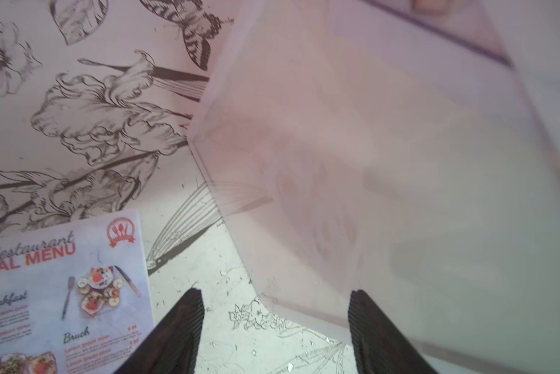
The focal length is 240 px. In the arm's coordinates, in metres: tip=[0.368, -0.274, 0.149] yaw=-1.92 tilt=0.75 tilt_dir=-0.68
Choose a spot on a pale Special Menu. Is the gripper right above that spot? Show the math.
Pale Special Menu: at (50, 318)
Spot straight below the gripper: (236, 260)
Gap right in the picture ≈ -0.137 m
Gap up in the picture ≈ -0.033 m
Picture right, in the arm's axes = (cos(yaw), sin(yaw)) = (cos(-1.92), sin(-1.92)) = (-0.342, -0.940)
Picture up, in the arm's axes = (-sin(yaw), cos(yaw)) = (0.940, -0.342)
Move = gap right * picture right + gap up * picture up = -0.137 * (-0.342, -0.940) + (-0.033) * (0.940, -0.342) = (0.016, 0.140) m
Goal = tip + move = (0.368, -0.274) + (0.016, 0.140) = (0.384, -0.134) m
Distance to move = sqrt(0.016^2 + 0.140^2) = 0.141 m
Lined up (within 0.02 m)? 0.141 >= 0.02, so no
